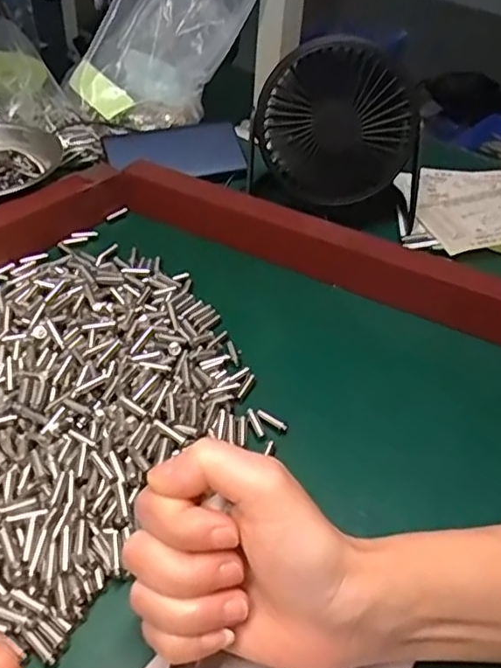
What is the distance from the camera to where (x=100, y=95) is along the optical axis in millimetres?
578

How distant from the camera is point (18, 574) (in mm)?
281

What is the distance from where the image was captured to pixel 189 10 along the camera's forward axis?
0.59 metres

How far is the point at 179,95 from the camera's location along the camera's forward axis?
61.2cm

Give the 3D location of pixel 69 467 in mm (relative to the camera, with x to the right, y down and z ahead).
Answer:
(-95, 70, 324)

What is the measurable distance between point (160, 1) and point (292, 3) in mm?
138

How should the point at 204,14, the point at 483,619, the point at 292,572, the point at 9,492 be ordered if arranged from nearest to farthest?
1. the point at 292,572
2. the point at 483,619
3. the point at 9,492
4. the point at 204,14

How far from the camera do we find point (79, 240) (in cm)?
49.7

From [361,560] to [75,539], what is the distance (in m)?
0.14

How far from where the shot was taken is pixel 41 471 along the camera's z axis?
32.0 centimetres

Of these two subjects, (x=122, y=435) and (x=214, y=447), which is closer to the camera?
(x=214, y=447)

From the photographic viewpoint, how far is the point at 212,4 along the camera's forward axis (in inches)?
22.49

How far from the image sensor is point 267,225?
1.529ft

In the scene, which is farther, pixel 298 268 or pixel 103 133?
pixel 103 133

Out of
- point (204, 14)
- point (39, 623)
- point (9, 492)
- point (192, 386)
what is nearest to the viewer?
point (39, 623)

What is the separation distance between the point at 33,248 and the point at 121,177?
9.3cm

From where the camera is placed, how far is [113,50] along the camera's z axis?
1.909ft

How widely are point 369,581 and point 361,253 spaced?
26.2 cm

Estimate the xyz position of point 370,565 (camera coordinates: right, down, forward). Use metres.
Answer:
(0.045, 0.086, 0.228)

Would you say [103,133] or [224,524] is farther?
[103,133]

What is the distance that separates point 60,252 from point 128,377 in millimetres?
164

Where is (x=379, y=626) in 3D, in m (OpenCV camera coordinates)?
(0.047, 0.108, 0.226)

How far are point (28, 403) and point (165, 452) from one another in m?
0.09
